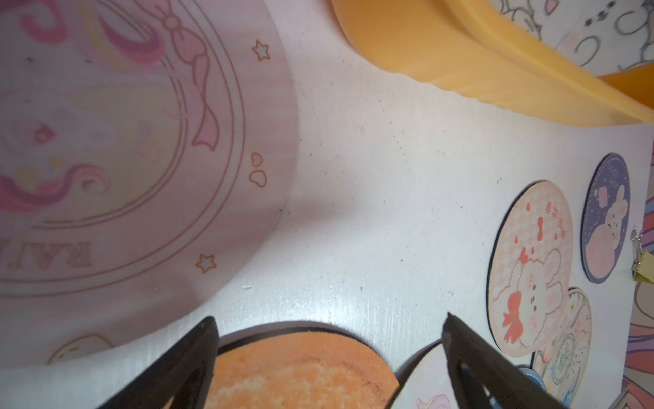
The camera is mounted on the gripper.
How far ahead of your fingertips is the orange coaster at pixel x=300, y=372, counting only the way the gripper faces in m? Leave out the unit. 0.011
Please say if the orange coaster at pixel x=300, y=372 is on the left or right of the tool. left
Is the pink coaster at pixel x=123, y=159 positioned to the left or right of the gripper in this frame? left
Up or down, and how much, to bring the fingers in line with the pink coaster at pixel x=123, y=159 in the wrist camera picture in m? up: 0.061
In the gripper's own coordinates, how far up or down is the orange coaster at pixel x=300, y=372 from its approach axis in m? down: 0.048
